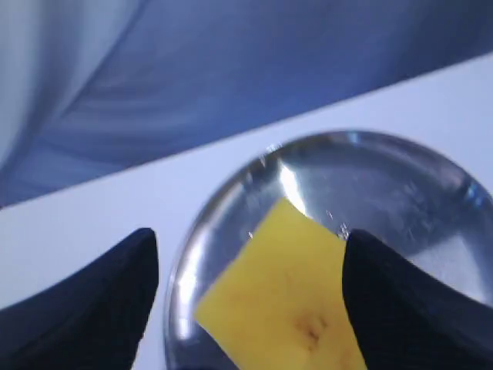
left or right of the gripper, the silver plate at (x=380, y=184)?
Right
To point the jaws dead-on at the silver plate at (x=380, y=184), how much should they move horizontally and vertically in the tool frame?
10.8 centimetres right and 4.4 centimetres down
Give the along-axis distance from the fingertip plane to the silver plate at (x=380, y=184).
17.8 centimetres
